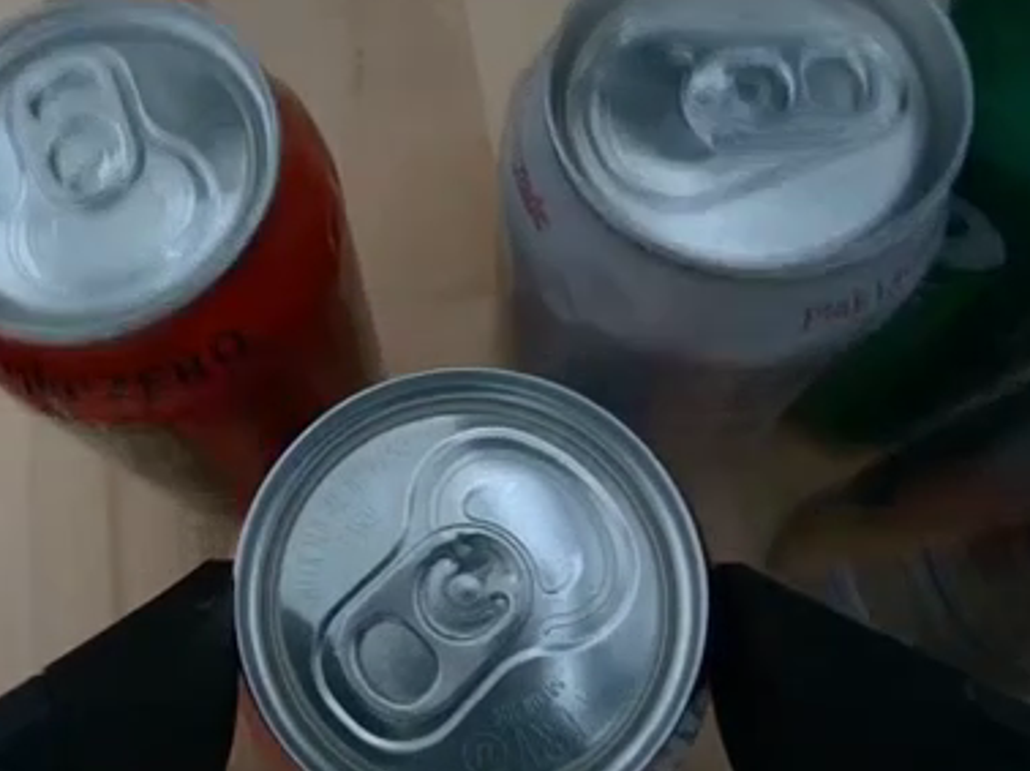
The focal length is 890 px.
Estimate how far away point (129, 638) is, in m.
0.082
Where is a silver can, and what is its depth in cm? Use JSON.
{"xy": [472, 548], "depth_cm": 10.7}
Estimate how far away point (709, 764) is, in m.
0.204
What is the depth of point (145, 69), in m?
0.128
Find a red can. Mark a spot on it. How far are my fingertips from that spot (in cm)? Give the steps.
Where the fingertips would meet: at (478, 613), depth ≈ 11.0 cm
Red can: at (126, 216), depth ≈ 12.2 cm
Forward = object depth - fingertip depth = 12.2 - 11.0 = 1.2 cm
Right of the fingertips ≈ -4.7 cm
Down from the fingertips ≈ -5.3 cm
Distance = √(forward² + right² + down²) = √(1.2² + (-4.7)² + (-5.3)²) = 7.2 cm
